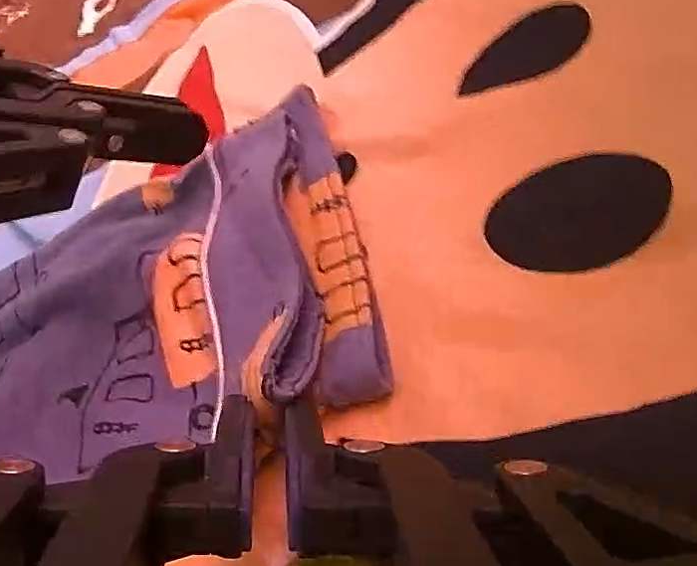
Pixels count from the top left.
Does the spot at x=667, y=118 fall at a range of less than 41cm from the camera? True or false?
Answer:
true
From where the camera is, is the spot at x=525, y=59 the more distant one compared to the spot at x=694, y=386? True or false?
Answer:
true
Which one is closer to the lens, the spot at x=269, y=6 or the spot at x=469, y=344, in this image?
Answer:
the spot at x=469, y=344
